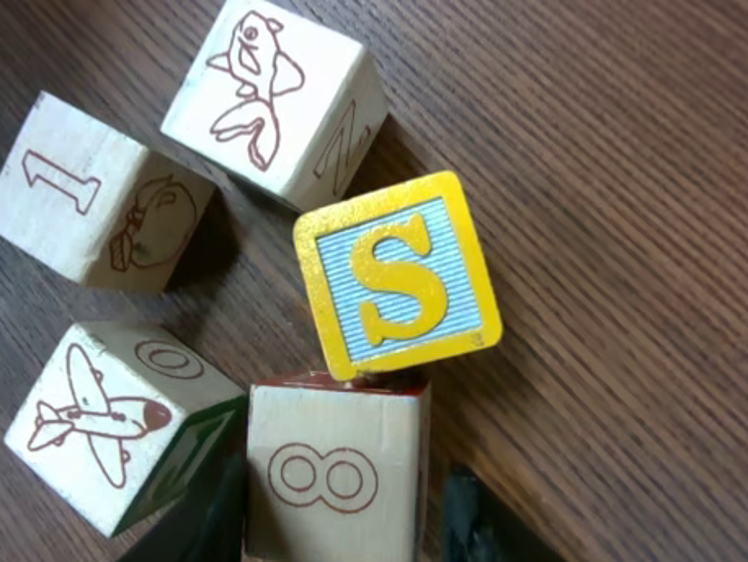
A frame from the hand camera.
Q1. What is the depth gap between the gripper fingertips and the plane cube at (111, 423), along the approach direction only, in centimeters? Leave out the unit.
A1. 0.8

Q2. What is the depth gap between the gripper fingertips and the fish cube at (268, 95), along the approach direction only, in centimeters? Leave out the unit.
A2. 3.0

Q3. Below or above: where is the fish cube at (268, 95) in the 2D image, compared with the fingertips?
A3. Above

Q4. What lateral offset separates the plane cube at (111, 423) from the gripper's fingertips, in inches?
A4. 1.7 left

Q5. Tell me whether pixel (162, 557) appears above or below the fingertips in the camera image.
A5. Below

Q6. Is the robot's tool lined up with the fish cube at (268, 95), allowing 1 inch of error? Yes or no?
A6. No

